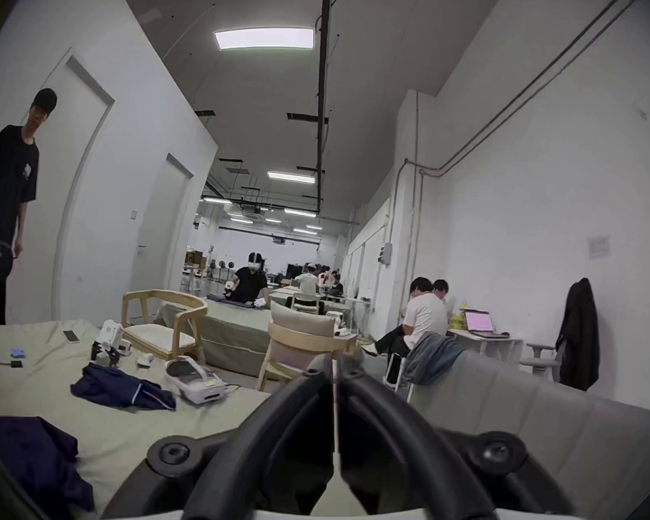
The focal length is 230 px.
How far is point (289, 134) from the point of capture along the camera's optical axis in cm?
650.5

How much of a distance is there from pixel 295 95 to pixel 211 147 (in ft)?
9.020

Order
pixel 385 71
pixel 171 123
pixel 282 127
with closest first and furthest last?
pixel 171 123, pixel 385 71, pixel 282 127

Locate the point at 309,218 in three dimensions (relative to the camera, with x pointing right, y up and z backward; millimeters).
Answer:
(-552, 1433, -7870)

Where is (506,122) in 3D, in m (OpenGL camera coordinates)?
(2.144, 1.648, -1.859)

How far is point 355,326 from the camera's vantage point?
5.303 m

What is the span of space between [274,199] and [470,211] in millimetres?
7547

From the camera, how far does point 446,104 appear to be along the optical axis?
3.467 m

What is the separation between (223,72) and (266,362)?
19.818 feet

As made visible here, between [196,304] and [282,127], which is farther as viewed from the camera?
[282,127]

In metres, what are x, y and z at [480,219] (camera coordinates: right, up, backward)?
(1.917, 0.492, -2.411)

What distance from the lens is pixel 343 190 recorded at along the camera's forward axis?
850.1cm

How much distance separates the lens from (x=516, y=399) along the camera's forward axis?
0.362 metres

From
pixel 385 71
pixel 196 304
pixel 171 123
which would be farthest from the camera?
pixel 385 71

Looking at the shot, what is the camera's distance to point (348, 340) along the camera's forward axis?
1.307m

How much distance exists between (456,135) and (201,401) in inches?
175.55

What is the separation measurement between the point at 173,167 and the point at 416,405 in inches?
148.65

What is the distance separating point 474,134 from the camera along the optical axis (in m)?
2.578

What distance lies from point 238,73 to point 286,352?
589.7cm

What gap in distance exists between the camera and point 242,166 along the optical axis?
350.43 inches

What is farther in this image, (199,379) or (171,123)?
(171,123)

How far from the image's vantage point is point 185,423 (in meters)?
0.532

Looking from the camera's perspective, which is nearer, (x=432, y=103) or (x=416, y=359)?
(x=416, y=359)
